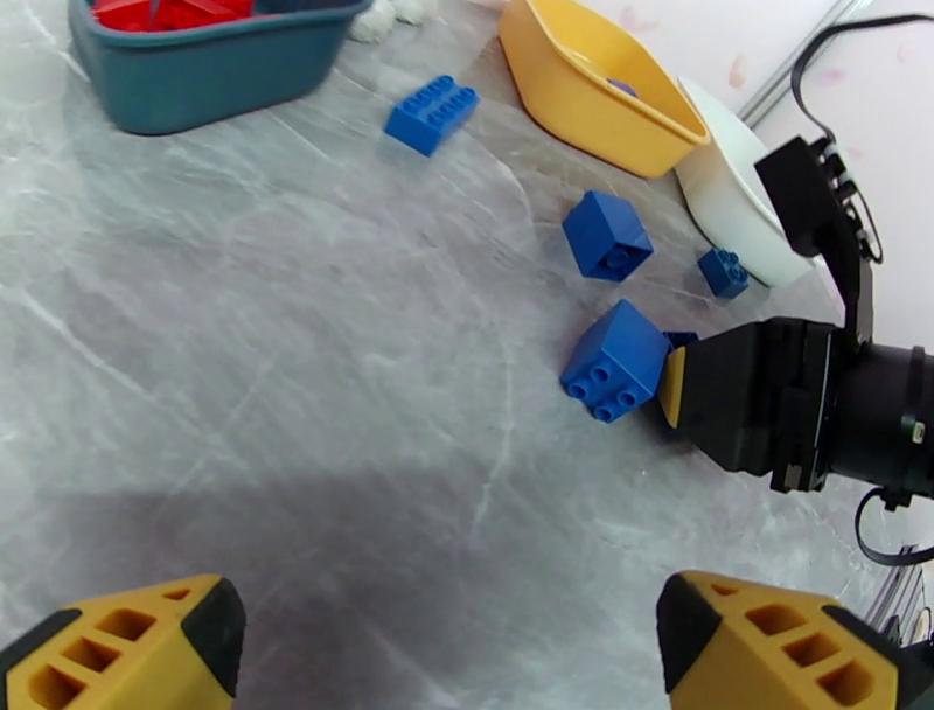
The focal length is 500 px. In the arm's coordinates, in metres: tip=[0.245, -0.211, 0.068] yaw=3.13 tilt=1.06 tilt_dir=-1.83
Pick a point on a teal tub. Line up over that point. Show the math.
Teal tub: at (160, 82)
Going straight down, the gripper lands at: (378, 611)
Offset right in the picture ≈ -0.131 m
Offset up in the picture ≈ 0.180 m
Picture right, in the arm's axes = (cos(yaw), sin(yaw)) = (cos(3.13), sin(3.13)) = (-1.000, 0.012)
Picture up, in the arm's axes = (-sin(yaw), cos(yaw)) = (-0.012, -1.000)
Move = offset right × picture right + offset up × picture up = -0.131 × (-1.000, 0.012) + 0.180 × (-0.012, -1.000) = (0.129, -0.182) m
Goal = tip + move = (0.245, -0.211) + (0.129, -0.182) = (0.374, -0.393) m
Length of the move = √(0.129² + (-0.182)²) = 0.223 m
Lined up already (within 0.02 m)? 0.223 ≥ 0.02, so no
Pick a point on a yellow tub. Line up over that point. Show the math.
Yellow tub: at (565, 53)
Going straight down, the gripper lands at: (378, 611)
Offset right in the picture ≈ 0.075 m
Offset up in the picture ≈ 0.309 m
Picture right, in the arm's axes = (cos(yaw), sin(yaw)) = (cos(3.13), sin(3.13)) = (-1.000, 0.012)
Picture up, in the arm's axes = (-sin(yaw), cos(yaw)) = (-0.012, -1.000)
Move = offset right × picture right + offset up × picture up = 0.075 × (-1.000, 0.012) + 0.309 × (-0.012, -1.000) = (-0.079, -0.308) m
Goal = tip + move = (0.245, -0.211) + (-0.079, -0.308) = (0.166, -0.519) m
Length of the move = √((-0.079)² + (-0.308)²) = 0.318 m
Lined up already (within 0.02 m)? 0.318 ≥ 0.02, so no
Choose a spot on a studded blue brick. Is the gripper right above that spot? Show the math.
Studded blue brick: at (611, 373)
Going straight down, the gripper lands at: (378, 611)
Offset right in the picture ≈ 0.083 m
Offset up in the picture ≈ 0.091 m
Picture right, in the arm's axes = (cos(yaw), sin(yaw)) = (cos(3.13), sin(3.13)) = (-1.000, 0.012)
Picture up, in the arm's axes = (-sin(yaw), cos(yaw)) = (-0.012, -1.000)
Move = offset right × picture right + offset up × picture up = 0.083 × (-1.000, 0.012) + 0.091 × (-0.012, -1.000) = (-0.084, -0.090) m
Goal = tip + move = (0.245, -0.211) + (-0.084, -0.090) = (0.161, -0.301) m
Length of the move = √((-0.084)² + (-0.090)²) = 0.123 m
Lined up (within 0.02 m)? 0.123 ≥ 0.02, so no
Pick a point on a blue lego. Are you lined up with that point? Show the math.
Blue lego: at (426, 117)
Going straight down, the gripper lands at: (378, 611)
Offset right in the picture ≈ 0.000 m
Offset up in the picture ≈ 0.234 m
Picture right, in the arm's axes = (cos(yaw), sin(yaw)) = (cos(3.13), sin(3.13)) = (-1.000, 0.012)
Picture up, in the arm's axes = (-sin(yaw), cos(yaw)) = (-0.012, -1.000)
Move = offset right × picture right + offset up × picture up = 0.000 × (-1.000, 0.012) + 0.234 × (-0.012, -1.000) = (-0.003, -0.234) m
Goal = tip + move = (0.245, -0.211) + (-0.003, -0.234) = (0.242, -0.445) m
Length of the move = √((-0.003)² + (-0.234)²) = 0.234 m
Lined up (within 0.02 m)? 0.234 ≥ 0.02, so no
